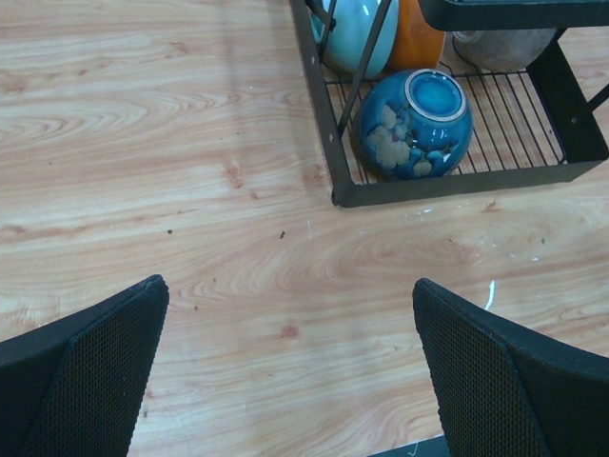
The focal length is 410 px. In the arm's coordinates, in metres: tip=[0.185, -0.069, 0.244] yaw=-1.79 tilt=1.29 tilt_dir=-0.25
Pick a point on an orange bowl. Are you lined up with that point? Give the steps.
Orange bowl: pixel (419, 40)
Spot straight below the gripper: (260, 359)
Gap right in the image ≈ 0.143 m
Gap up in the image ≈ 0.306 m
Image right, in the arm's axes = (cos(yaw), sin(yaw)) = (cos(-1.79), sin(-1.79)) = (-0.217, -0.976)
Image up, in the arm's axes = (-sin(yaw), cos(yaw)) = (0.976, -0.217)
Move = gap right × image right + gap up × image up = 0.143 × (-0.217, -0.976) + 0.306 × (0.976, -0.217) = (0.268, -0.206) m
New position = tip + move = (0.185, -0.069) + (0.268, -0.206) = (0.453, -0.275) m
Distance to move = √(0.268² + (-0.206)²) = 0.338 m
Lined up (within 0.02 m)? 0.338 ≥ 0.02, so no
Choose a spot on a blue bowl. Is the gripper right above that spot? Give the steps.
Blue bowl: pixel (413, 116)
Spot straight below the gripper: (260, 359)
Gap right in the image ≈ 0.125 m
Gap up in the image ≈ 0.206 m
Image right, in the arm's axes = (cos(yaw), sin(yaw)) = (cos(-1.79), sin(-1.79)) = (-0.217, -0.976)
Image up, in the arm's axes = (-sin(yaw), cos(yaw)) = (0.976, -0.217)
Move = gap right × image right + gap up × image up = 0.125 × (-0.217, -0.976) + 0.206 × (0.976, -0.217) = (0.174, -0.167) m
New position = tip + move = (0.185, -0.069) + (0.174, -0.167) = (0.359, -0.236) m
Distance to move = √(0.174² + (-0.167)²) = 0.241 m
Lined up (within 0.02 m)? 0.241 ≥ 0.02, so no
